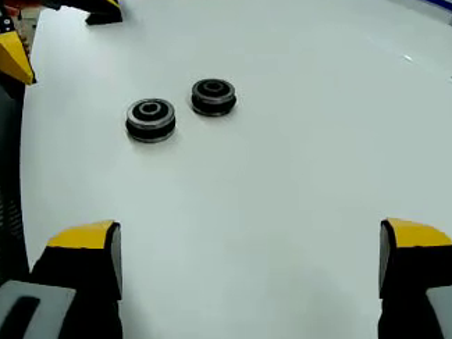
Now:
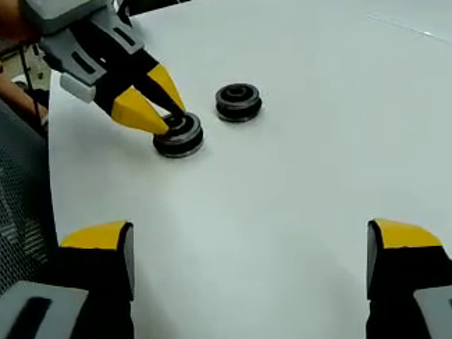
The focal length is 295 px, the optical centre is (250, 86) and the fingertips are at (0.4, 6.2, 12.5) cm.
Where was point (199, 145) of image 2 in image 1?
[170, 133]
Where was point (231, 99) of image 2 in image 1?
[207, 93]
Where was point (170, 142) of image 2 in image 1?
[142, 126]
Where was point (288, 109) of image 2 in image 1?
[263, 110]
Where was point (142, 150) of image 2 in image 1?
[114, 131]
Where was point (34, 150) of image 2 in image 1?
[7, 116]
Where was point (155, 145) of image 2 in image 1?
[127, 127]
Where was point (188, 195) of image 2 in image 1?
[157, 182]
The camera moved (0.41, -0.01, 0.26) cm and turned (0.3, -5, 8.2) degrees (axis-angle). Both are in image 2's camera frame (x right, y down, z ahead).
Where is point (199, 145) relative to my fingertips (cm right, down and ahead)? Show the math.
Same point in image 1: (170, 133)
Lens distortion: small
Corrected for the turn = (170, 133) rotated by (-0.3, 5, -8.2) degrees = (204, 143)
Disparity in x = 204 - 199 = 5 px, too small to triangulate
Estimated depth ≈ 23.8 cm
Right of the camera = (x - centre x) * depth / focal length = (199 - 250) * 23.8 / 295 = -4.1 cm
Down from the camera = (y - centre y) * depth / focal length = (145 - 86) * 23.8 / 295 = 4.8 cm
Offset = (right, down, depth) - fingertips = (-4.1, 4.8, 23.8) - (0.4, 6.2, 12.5) = (-4.5, -1.4, 11.3) cm
Between the fingers? no
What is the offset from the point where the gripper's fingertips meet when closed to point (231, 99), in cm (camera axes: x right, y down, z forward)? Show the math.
Same point in image 1: (207, 93)
Lens distortion: small
Corrected for the turn = (207, 93) rotated by (-0.3, 5, -8.2) degrees = (234, 99)
Disparity in x = 234 - 231 = 3 px, too small to triangulate
Estimated depth ≈ 27.1 cm
Right of the camera = (x - centre x) * depth / focal length = (231 - 250) * 27.1 / 295 = -1.7 cm
Down from the camera = (y - centre y) * depth / focal length = (99 - 86) * 27.1 / 295 = 1.2 cm
Offset = (right, down, depth) - fingertips = (-1.7, 1.2, 27.1) - (0.4, 6.2, 12.5) = (-2.1, -5.0, 14.6) cm
Between the fingers? no
